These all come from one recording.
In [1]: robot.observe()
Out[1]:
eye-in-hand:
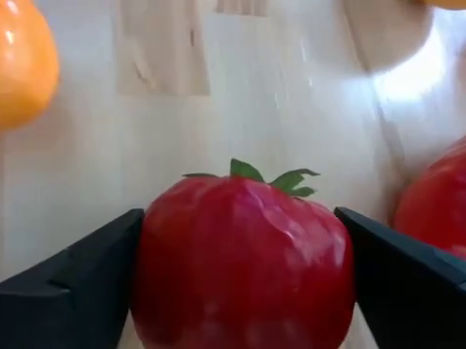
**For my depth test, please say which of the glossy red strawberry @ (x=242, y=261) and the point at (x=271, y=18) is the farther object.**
The point at (x=271, y=18), I'd say.

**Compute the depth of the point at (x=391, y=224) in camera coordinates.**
About 6.7 inches.

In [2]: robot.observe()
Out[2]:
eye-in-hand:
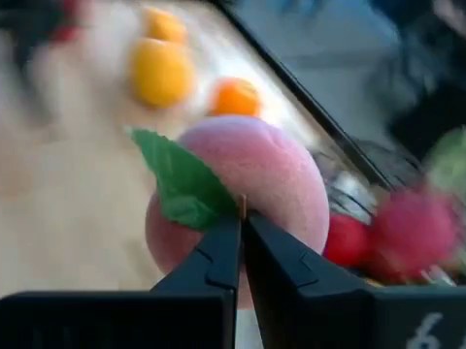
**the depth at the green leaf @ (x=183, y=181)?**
Looks like 4.1 inches.

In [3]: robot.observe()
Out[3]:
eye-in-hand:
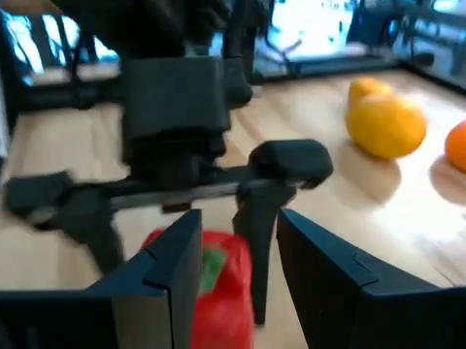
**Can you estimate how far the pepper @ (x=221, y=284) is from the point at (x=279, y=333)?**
Straight line: 4.3 inches.

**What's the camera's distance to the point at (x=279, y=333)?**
Maybe 8.8 inches.

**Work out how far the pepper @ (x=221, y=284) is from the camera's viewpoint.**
5.6 inches, roughly.

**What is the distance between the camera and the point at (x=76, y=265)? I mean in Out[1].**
That's 2.6 inches.

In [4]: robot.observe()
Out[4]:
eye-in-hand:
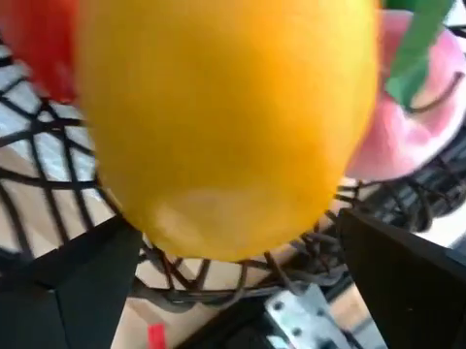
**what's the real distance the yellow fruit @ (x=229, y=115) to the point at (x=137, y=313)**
Close to 8.6 inches.

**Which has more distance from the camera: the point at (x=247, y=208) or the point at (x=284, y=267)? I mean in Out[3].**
It's the point at (x=247, y=208).

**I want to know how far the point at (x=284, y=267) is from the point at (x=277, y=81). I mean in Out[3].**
21.0 inches or so.

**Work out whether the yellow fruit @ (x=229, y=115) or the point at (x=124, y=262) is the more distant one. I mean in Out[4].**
The point at (x=124, y=262), it's more distant.

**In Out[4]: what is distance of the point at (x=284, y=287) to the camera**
Maybe 11.3 inches.

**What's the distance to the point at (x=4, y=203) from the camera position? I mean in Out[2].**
10.4 inches or so.

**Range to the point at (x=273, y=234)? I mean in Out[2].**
Depth: 3.4 inches.

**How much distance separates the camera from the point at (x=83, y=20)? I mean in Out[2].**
The depth is 17.8 inches.

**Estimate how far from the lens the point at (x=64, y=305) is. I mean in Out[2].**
The depth is 1.3 inches.

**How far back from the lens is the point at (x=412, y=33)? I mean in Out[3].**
Maybe 127.1 inches.

